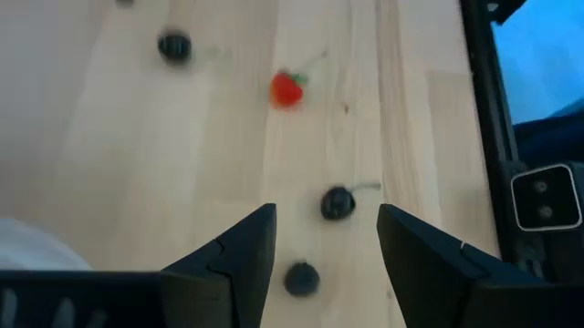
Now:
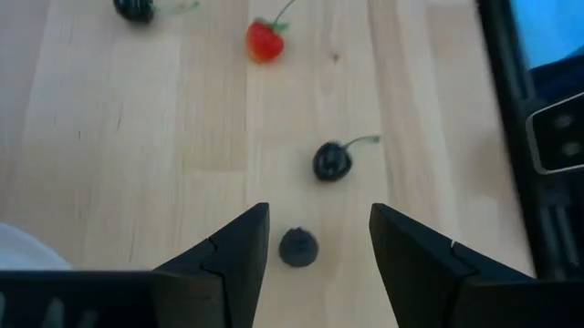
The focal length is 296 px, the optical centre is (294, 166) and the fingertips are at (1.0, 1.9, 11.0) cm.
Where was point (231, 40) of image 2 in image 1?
[255, 85]
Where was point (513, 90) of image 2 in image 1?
[500, 152]
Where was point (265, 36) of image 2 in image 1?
[287, 85]
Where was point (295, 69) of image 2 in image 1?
[310, 116]
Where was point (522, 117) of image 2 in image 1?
[506, 177]
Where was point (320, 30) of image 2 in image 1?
[335, 83]
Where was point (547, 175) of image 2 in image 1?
[526, 232]
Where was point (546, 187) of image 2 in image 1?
[524, 242]
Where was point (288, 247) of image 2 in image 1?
[293, 279]
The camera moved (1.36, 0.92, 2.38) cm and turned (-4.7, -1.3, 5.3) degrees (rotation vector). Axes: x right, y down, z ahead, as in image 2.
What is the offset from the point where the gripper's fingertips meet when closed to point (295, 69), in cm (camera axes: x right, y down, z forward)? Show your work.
Same point in image 1: (310, 116)
Lens distortion: small
Without the rotation = (310, 116) rotated by (4.7, 1.3, -5.3) degrees = (311, 89)
Disparity in y = 89 - 69 = 20 px
Pixels from centre = 89 - 166 = -77 px
Depth = (focal length · move down - pixels from centre · move ahead) / disparity = (296 · 0.92 - (-77) · 2.38) / 20 = (272.32 - (-183.26)) / 20 = 455.58 / 20 = 22.8 cm
Right of the camera = (x - centre x) · depth / focal length = (295 - 294) · 22.8 / 296 = 0.1 cm
Down from the camera = (y - centre y) · depth / focal length = (69 - 166) · 22.8 / 296 = -7.5 cm
Offset = (right, down, depth) - fingertips = (0.1, -7.5, 22.8) - (1.0, 1.9, 11.0) = (-0.9, -9.4, 11.8) cm
Would closing now pinch that exact spot? no
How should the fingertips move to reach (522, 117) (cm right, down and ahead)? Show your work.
Same point in image 1: (506, 177)
Lens distortion: small, but the point shifts too little to triangulate reliably
Estimated depth ≈ 20.7 cm
Right of the camera ≈ 16.1 cm
Down from the camera ≈ -3.5 cm
Offset = (right, down, depth) - fingertips = (16.1, -3.5, 20.7) - (1.0, 1.9, 11.0) = (15.1, -5.4, 9.7) cm
Would closing now pinch that exact spot? no
